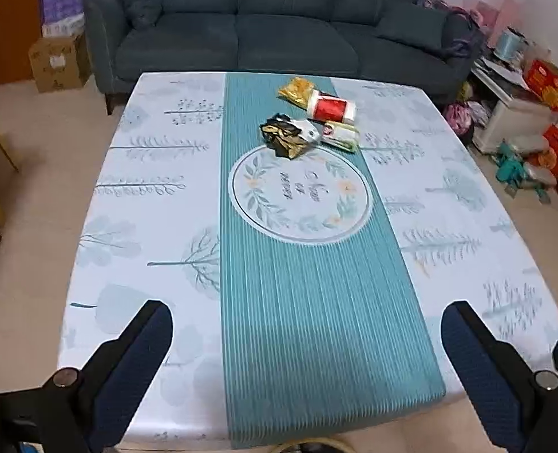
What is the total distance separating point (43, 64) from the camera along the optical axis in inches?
62.23

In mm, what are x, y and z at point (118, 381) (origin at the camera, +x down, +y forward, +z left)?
(40, 79, 42)

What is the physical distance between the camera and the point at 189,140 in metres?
0.53

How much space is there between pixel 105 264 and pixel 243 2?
6.323 ft

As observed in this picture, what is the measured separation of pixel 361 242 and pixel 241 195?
0.558ft

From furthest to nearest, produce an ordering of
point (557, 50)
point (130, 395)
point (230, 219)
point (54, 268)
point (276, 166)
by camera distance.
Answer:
1. point (557, 50)
2. point (54, 268)
3. point (276, 166)
4. point (230, 219)
5. point (130, 395)

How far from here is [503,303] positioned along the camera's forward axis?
400 millimetres

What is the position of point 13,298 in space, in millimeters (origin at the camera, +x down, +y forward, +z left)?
(259, 949, 925)

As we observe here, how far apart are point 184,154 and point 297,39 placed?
53.98 inches

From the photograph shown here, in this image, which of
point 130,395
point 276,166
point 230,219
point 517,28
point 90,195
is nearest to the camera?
point 130,395

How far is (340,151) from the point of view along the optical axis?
558 millimetres

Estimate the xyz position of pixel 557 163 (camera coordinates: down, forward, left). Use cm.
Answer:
(-36.2, 162.2, -168.2)

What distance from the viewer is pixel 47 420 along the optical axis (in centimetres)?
5.6

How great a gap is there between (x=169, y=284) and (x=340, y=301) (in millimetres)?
191

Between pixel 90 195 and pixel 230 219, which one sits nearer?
pixel 230 219

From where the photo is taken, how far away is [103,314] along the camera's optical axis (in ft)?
1.11

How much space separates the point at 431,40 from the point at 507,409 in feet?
6.58

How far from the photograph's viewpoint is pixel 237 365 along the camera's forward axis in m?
0.33

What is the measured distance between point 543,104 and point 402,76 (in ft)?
2.98

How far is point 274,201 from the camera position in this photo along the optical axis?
47.1 cm

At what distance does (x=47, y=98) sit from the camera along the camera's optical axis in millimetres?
1676

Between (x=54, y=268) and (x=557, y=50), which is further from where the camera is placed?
(x=557, y=50)

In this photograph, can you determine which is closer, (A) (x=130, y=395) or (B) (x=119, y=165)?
(A) (x=130, y=395)
